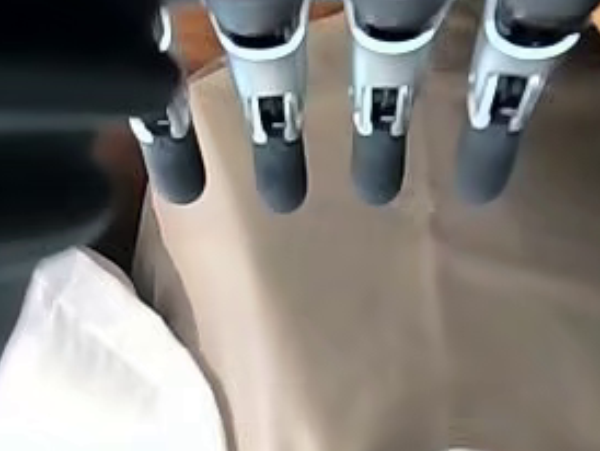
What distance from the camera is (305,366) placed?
39.6 centimetres

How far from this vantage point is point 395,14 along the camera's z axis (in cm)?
12.3

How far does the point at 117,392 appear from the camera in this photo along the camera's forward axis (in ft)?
1.66

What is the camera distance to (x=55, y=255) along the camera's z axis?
2.81 inches

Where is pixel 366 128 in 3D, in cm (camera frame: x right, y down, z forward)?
(1.5, -2.2, 16.2)

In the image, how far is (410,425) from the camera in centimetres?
37.8

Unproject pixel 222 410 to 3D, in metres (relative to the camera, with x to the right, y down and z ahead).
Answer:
(-0.051, 0.122, 0.443)

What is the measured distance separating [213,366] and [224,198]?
0.12 metres

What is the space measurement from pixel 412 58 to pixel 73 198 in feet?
0.28

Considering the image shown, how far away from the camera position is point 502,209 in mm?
477

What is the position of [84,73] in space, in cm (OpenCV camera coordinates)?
(-1.9, -1.3, 6.3)

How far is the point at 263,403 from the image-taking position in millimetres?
401

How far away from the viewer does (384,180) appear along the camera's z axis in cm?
17.6

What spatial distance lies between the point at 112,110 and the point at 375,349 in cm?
35.2

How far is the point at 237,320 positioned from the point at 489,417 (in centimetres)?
16.4

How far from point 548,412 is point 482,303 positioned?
0.250ft

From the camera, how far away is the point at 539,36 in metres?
0.12

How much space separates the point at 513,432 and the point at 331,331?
4.63 inches
